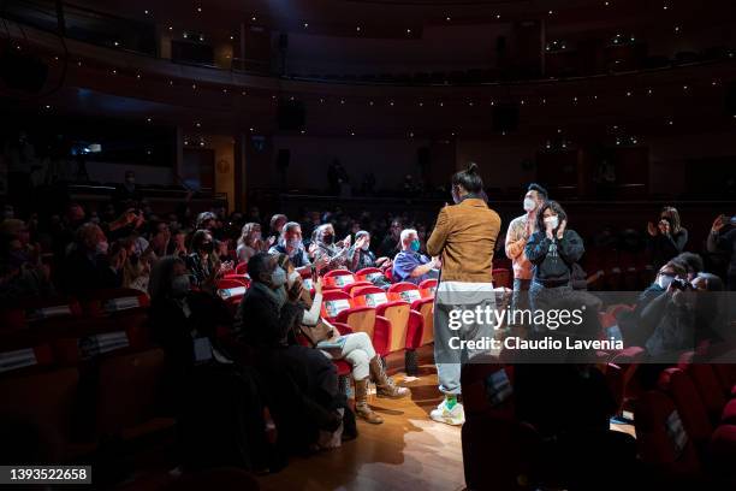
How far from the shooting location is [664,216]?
6605 mm

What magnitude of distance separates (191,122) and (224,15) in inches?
106

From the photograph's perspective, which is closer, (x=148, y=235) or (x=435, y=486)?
(x=435, y=486)

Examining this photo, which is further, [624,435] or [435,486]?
[435,486]

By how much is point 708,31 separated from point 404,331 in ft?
45.0

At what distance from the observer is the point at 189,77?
495 inches

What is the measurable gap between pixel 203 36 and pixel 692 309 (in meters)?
15.1

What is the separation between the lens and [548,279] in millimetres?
3881

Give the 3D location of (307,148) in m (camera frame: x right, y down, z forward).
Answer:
(-1.76, -2.81, 17.05)

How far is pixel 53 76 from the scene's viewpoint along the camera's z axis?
35.6 ft

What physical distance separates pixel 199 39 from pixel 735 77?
1272cm

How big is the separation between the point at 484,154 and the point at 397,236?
29.9 ft

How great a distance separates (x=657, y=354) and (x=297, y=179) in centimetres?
1447

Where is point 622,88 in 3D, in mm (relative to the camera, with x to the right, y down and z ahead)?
(5604, -3458, 12938)

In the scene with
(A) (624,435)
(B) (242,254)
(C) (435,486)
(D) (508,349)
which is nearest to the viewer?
(A) (624,435)

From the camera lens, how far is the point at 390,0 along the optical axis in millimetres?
13828

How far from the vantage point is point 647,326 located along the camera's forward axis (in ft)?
11.8

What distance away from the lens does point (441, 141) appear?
650 inches

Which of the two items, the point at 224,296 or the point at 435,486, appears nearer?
the point at 435,486

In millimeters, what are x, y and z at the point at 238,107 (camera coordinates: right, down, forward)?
(-3057, -3256, 13883)

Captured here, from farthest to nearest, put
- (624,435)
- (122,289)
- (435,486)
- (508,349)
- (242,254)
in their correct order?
(242,254) → (122,289) → (508,349) → (435,486) → (624,435)

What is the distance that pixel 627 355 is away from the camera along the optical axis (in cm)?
347

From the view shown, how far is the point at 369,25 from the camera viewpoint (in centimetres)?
1488
